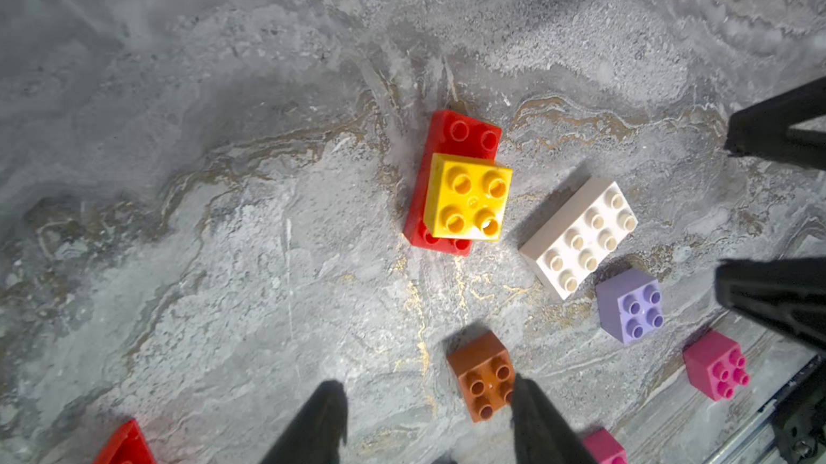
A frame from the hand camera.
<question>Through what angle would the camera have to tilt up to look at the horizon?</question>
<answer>70 degrees.</answer>
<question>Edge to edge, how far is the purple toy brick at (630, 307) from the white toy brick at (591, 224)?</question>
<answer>0.030 metres.</answer>
